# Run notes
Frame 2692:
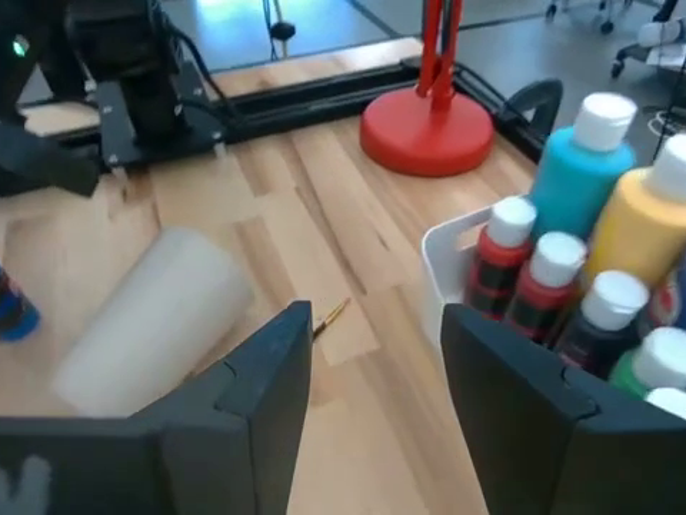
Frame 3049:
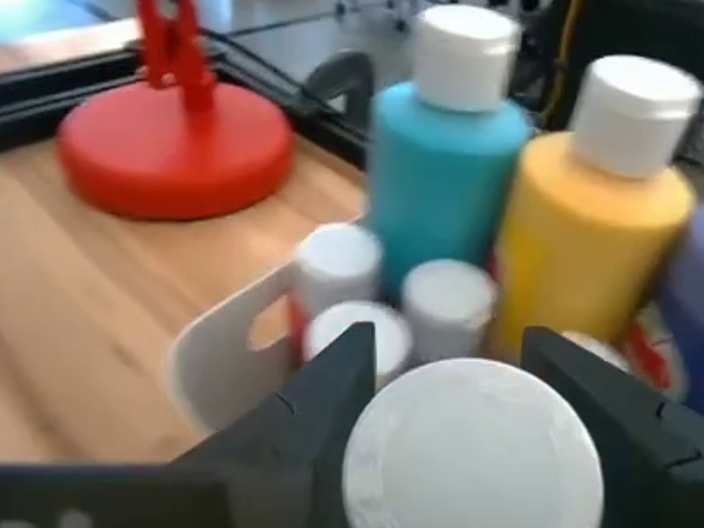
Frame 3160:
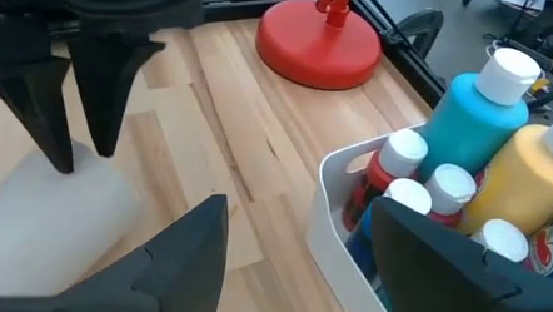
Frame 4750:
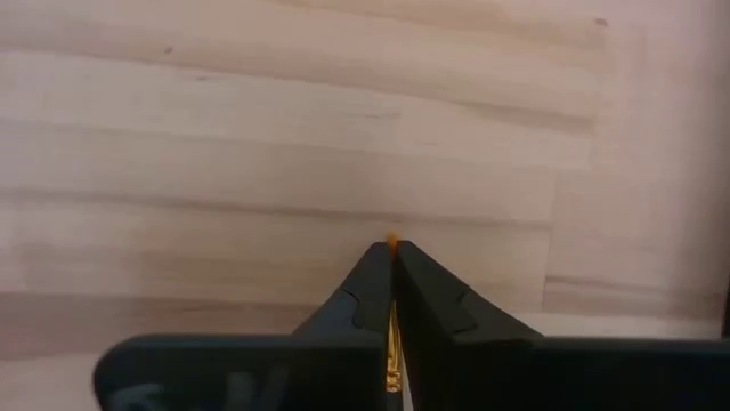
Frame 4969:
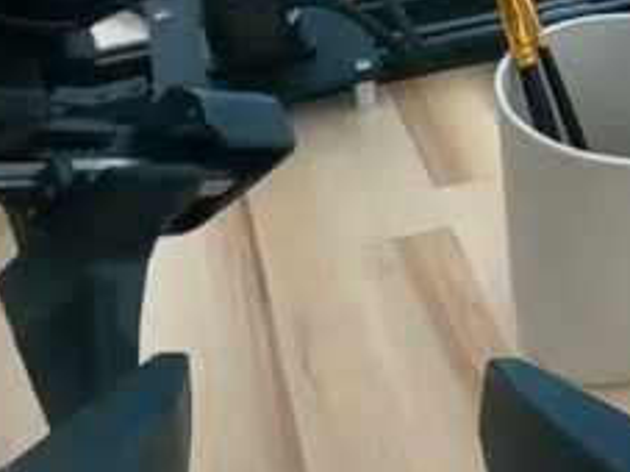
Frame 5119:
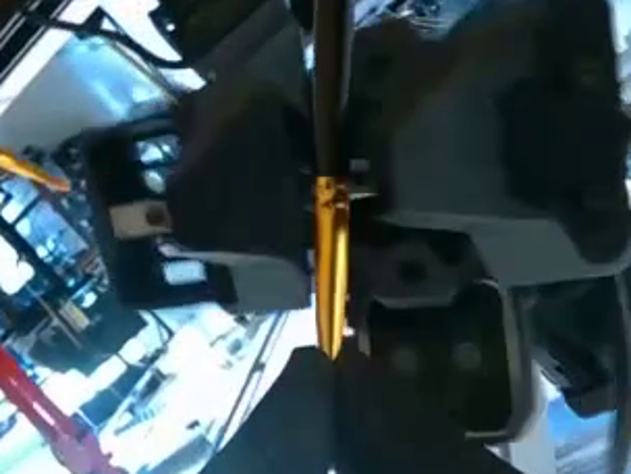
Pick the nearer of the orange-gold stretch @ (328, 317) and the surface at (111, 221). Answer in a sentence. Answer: The closer one is the orange-gold stretch @ (328, 317).
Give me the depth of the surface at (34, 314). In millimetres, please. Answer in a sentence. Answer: I'd say 4534 mm.
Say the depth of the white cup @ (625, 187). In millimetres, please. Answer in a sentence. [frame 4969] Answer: It's roughly 275 mm from the lens.
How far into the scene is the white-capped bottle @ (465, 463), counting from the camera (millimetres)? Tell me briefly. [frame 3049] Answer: 66 mm or so.
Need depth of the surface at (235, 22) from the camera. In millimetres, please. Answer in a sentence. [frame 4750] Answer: It's about 93 mm away.
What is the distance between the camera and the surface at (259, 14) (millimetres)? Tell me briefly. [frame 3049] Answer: Close to 3125 mm.
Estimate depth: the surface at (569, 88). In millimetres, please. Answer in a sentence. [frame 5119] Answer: It's 141 mm away.
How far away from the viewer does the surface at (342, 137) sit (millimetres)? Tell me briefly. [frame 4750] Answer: Roughly 98 mm from the viewpoint.
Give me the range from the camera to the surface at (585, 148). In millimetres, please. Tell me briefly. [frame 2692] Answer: Close to 268 mm.
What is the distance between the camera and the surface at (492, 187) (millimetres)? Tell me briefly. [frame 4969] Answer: Close to 454 mm.
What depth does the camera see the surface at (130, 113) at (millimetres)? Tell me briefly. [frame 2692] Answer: Depth: 472 mm.
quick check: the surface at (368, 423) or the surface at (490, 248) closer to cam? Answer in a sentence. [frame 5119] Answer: That's the surface at (368, 423).
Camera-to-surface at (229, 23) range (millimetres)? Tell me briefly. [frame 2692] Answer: Estimated at 2995 mm.
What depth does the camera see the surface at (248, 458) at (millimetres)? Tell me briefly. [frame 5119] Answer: Roughly 67 mm from the viewpoint.
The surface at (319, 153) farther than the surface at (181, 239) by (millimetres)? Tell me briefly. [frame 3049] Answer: Estimated 83 mm.
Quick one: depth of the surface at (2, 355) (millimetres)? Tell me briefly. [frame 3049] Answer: Depth: 266 mm.
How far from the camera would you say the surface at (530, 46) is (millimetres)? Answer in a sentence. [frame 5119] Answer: The surface at (530, 46) sits about 140 mm away.
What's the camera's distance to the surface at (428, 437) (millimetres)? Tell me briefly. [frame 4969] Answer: Roughly 347 mm from the viewpoint.
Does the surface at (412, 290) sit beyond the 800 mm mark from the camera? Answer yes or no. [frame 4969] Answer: No.
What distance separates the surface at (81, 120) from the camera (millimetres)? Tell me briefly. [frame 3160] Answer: Somewhere near 364 mm.
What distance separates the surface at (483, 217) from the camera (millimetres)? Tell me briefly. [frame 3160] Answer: 254 mm, roughly.
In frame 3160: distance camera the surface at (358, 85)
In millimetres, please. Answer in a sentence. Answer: I'd say 464 mm.
